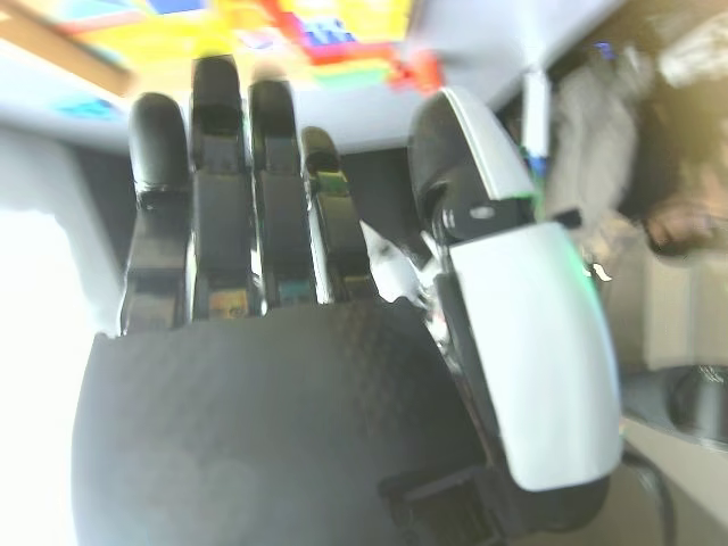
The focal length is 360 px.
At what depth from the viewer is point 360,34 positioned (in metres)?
0.24

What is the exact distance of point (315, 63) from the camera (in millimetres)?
275

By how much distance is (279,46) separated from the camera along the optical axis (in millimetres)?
290

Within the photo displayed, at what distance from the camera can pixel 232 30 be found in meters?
0.26

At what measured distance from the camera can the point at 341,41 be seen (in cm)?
24.9

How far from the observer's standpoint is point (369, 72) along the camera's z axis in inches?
12.01

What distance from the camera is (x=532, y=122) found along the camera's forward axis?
45.5 centimetres
